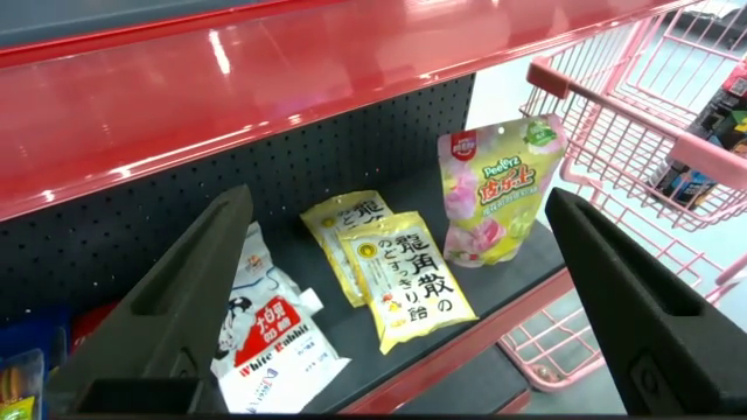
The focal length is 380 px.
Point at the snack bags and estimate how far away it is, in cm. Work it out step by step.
Position in the image: (403, 274)
Opposite edges: (363, 292), (444, 261)
Span in pixels = √((444 - 363)² + (292 - 261)²) = 87 px
Real span ≈ 12.3 cm
Distance = focal length · real span / span in pixels = 380 · 12.3 / 87 = 53.7 cm
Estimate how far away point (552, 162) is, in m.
0.492
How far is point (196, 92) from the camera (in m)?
0.123
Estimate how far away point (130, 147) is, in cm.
11.9
